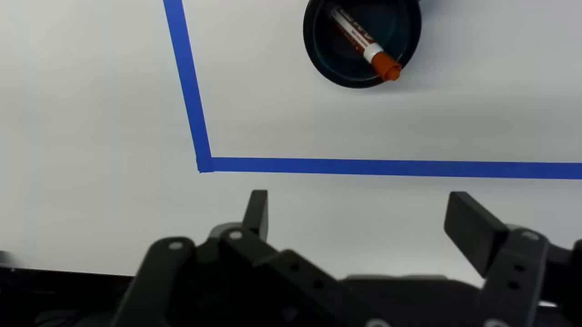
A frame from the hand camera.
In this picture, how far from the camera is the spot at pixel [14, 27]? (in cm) 44.0 centimetres.
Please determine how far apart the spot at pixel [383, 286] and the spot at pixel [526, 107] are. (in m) 0.402 metres.
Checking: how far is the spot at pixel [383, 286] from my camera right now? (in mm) 93 millimetres.
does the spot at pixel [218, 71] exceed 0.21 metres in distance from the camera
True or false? True.
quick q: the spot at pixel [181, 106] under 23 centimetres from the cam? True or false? False.
